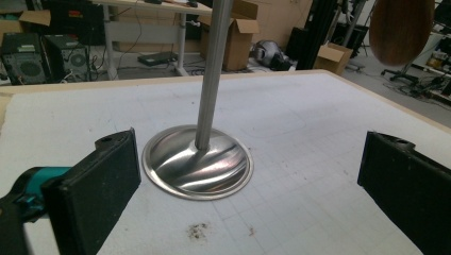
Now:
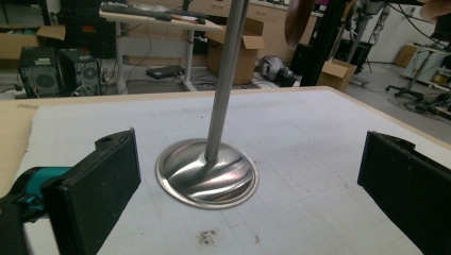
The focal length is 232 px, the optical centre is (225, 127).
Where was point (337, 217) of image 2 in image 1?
[336, 205]
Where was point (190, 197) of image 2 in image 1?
[180, 188]
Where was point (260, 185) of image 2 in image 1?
[254, 173]
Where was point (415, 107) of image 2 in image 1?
[410, 91]
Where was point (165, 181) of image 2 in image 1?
[152, 171]
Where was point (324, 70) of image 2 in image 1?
[320, 54]
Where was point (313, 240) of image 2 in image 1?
[311, 231]
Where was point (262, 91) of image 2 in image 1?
[255, 75]
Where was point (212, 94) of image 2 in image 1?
[204, 78]
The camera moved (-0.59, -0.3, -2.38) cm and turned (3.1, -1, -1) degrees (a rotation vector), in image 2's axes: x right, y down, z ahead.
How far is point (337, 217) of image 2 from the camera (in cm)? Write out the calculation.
Same point in image 1: (336, 205)
Lens distortion: small
Without the rotation = (336, 205) rotated by (-3.1, 1, 1) degrees = (342, 222)
Shift in x = 342 - 337 = 5 px, too small to triangulate
Estimated depth ~ 30.2 cm
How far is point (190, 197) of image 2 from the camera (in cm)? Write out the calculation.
Same point in image 1: (180, 188)
Lens distortion: small
Without the rotation = (180, 188) rotated by (-3.1, 1, 1) degrees = (182, 201)
Shift in x = 182 - 190 = -8 px, too small to triangulate
Estimated depth ~ 28.5 cm
